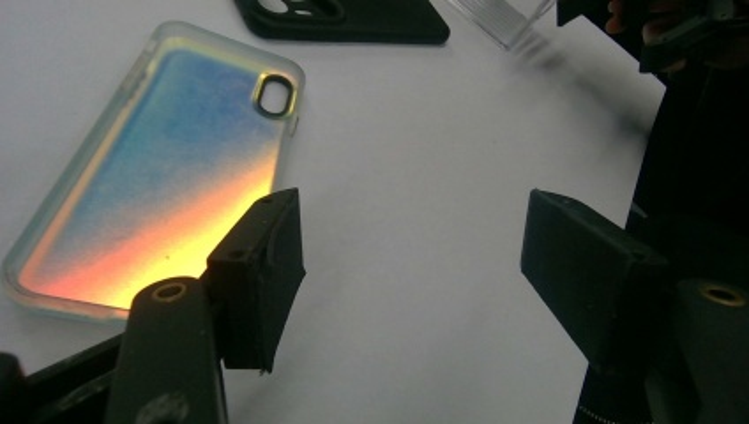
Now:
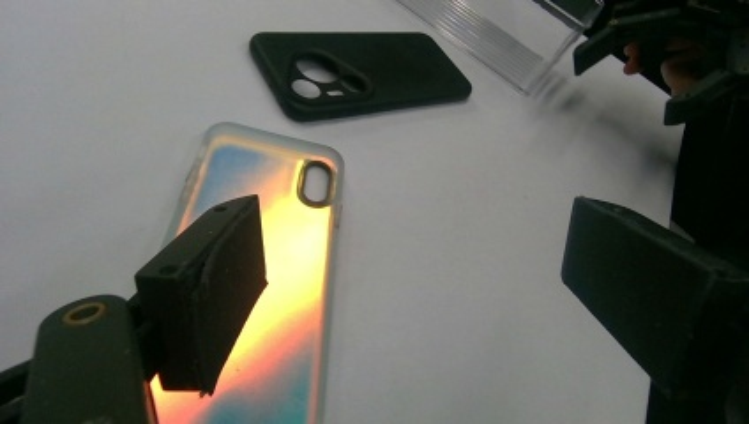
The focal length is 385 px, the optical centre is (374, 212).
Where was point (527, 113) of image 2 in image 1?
[505, 66]
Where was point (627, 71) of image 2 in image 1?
[611, 29]
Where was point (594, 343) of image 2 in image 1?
hidden
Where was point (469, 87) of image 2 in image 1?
[446, 30]
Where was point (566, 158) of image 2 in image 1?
[539, 112]
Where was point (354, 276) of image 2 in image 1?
[306, 188]
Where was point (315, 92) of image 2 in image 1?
[281, 8]
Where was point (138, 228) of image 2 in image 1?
[72, 112]
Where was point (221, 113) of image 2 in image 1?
[178, 17]
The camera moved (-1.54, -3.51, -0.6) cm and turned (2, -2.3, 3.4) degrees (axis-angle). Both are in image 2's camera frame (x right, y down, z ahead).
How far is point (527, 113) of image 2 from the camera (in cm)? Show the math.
In image 1: (505, 66)
Lens distortion: small
With the camera's turn undone = (505, 66) rotated by (-2, 2.3, -3.4) degrees = (512, 71)
Disparity in y = 71 - 113 = -42 px
Pixels from centre = 71 - 212 = -141 px
Depth = (focal length * move down - pixels from centre * move ahead) / disparity = (385 * (-3.51) - (-141) * (-0.6)) / (-42) = (-1351.35 - 84.6) / (-42) = -1435.95 / (-42) = 34.2 cm
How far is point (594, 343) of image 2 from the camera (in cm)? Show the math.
In image 1: hidden, so can't triangulate
Estimated depth ≈ 22.1 cm
